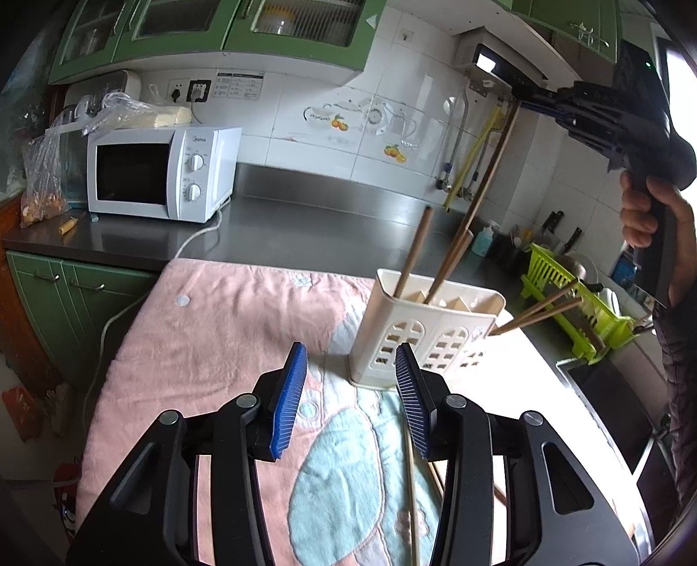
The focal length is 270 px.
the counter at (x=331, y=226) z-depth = 0.844m
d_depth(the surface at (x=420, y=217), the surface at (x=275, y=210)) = 0.263m
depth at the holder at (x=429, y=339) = 0.291m
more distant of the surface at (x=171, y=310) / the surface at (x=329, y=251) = the surface at (x=329, y=251)
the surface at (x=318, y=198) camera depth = 0.976m
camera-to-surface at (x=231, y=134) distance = 0.626m
